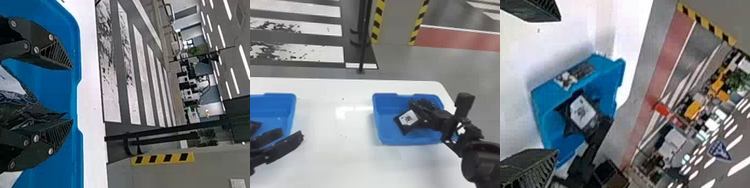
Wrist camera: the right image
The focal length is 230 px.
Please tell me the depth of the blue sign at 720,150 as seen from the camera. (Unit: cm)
462.0

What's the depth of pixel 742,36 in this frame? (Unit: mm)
2300

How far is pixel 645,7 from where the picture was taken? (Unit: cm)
61.8

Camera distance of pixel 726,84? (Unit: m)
8.976

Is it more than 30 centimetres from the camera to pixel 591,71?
yep

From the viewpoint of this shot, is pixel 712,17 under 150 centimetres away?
nope

